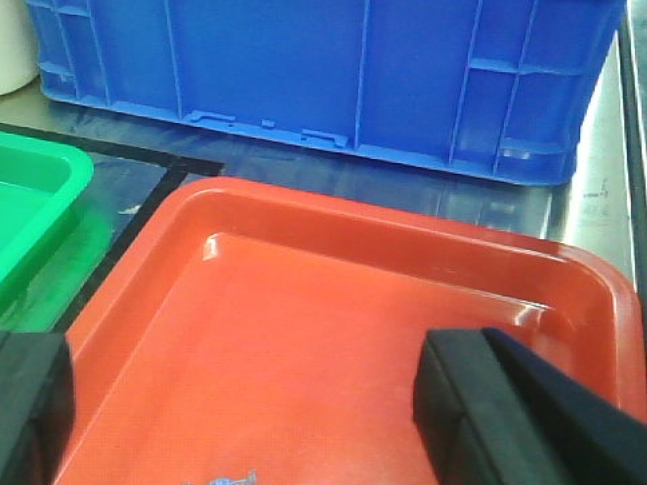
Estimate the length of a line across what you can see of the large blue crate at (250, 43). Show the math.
Physical size ≈ 39.9 cm
Edges: (40, 43), (608, 43)
Size in pixels = 608 - 40 = 568 px
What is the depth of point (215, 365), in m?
0.345
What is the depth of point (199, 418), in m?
0.322
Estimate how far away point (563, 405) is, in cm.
8.5
